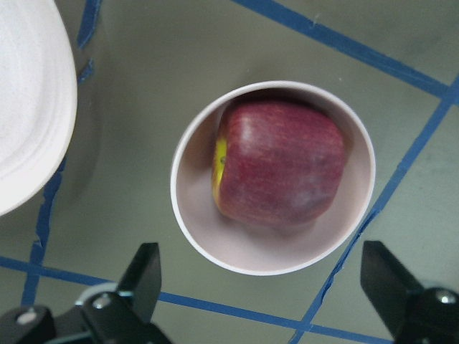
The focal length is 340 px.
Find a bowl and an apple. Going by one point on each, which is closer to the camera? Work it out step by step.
Bowl: pixel (242, 249), depth: about 22.7 cm
Apple: pixel (280, 154), depth: about 18.4 cm
Comparison: 18.4 < 22.7
Closer to the camera: apple
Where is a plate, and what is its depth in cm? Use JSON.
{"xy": [37, 66], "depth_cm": 19.9}
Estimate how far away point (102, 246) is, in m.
0.26
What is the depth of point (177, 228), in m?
0.26
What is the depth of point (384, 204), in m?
0.27
